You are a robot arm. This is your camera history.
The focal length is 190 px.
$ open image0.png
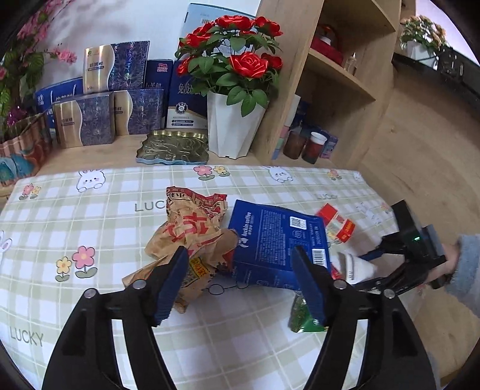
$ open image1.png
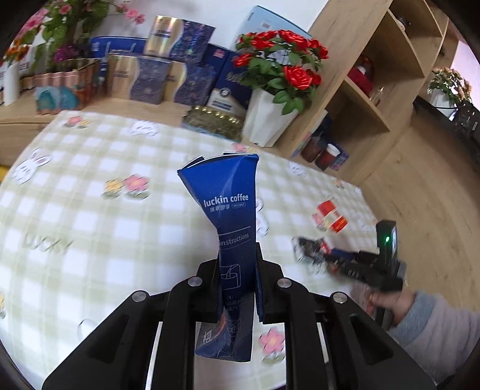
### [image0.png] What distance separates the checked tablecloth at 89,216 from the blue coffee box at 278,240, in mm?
about 309 millimeters

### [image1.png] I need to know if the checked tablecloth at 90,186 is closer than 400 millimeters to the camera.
yes

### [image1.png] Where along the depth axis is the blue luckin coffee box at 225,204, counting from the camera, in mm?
about 76 millimeters

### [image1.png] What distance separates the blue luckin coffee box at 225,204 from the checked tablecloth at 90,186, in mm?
about 275 millimeters

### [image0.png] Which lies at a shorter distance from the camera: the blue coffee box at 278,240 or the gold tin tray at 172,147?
the blue coffee box

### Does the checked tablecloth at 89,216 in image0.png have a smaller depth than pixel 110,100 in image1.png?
yes

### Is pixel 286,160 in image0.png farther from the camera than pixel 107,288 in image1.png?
yes

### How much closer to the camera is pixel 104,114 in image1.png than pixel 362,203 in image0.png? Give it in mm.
149 millimeters

